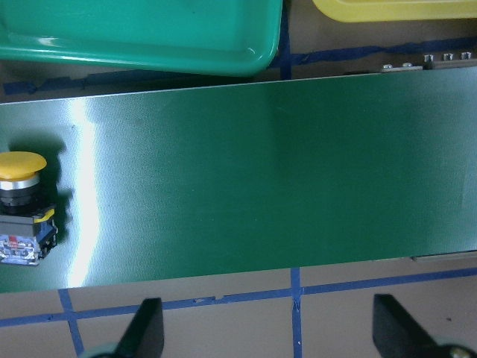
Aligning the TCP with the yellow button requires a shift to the left.
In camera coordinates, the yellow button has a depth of 24.2 centimetres.
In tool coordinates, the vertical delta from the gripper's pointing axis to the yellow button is 5.7 centimetres up.
